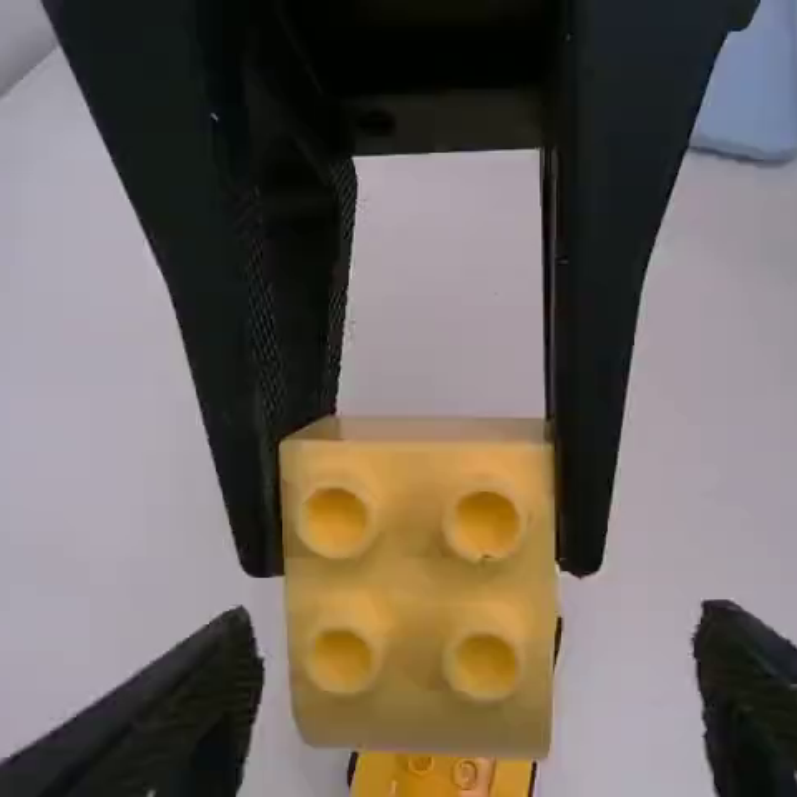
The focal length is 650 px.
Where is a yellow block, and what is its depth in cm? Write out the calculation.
Pixel: (422, 572)
Endpoints: (286, 588), (555, 588)
Size in pixels = 555 − 286 = 269 px
Actual size ≈ 3.0 cm
Depth = focal length × actual size ÷ size in pixels = 650 × 3.0 ÷ 269 = 7.2 cm
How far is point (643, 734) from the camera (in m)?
0.243
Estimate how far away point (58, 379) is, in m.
0.314
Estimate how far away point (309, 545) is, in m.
0.070
